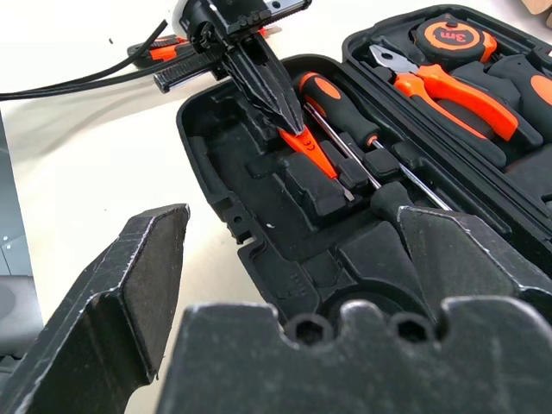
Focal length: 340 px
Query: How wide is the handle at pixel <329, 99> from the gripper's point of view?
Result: 2.3 centimeters.
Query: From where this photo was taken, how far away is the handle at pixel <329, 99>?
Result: 25.5 centimeters.
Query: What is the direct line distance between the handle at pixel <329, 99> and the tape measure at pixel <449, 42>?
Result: 12.3 centimeters.
